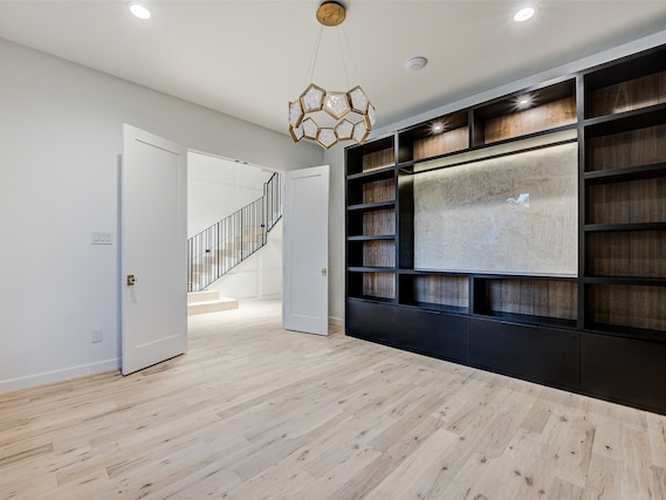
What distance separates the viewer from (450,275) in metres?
3.63

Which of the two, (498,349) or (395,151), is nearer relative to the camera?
(498,349)

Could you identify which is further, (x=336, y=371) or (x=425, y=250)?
(x=425, y=250)

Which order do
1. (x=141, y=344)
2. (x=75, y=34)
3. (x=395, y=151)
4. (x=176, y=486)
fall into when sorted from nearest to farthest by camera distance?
(x=176, y=486), (x=75, y=34), (x=141, y=344), (x=395, y=151)

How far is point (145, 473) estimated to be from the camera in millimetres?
1717

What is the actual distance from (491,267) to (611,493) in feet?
7.19

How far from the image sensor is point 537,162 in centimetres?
326

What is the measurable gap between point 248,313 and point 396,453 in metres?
4.94

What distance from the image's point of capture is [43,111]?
287cm

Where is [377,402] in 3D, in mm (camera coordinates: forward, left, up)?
(2566, -362, -1247)

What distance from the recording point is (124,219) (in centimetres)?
304

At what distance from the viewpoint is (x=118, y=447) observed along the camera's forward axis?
6.36 ft

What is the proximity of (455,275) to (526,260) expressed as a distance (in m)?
0.69

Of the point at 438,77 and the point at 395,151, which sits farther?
the point at 395,151

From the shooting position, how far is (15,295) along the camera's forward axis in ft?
8.91

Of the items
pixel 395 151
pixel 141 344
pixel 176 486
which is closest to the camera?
pixel 176 486

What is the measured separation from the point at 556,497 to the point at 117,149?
14.7 ft

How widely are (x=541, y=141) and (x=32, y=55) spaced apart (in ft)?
16.1

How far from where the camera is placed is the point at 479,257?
11.8ft

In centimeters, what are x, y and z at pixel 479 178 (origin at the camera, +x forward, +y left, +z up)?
(366, -169, 82)

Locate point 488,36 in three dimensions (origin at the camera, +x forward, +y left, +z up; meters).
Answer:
(2.74, -1.34, 1.84)

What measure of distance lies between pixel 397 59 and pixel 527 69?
1.39m

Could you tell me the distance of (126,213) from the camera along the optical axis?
3.07 meters
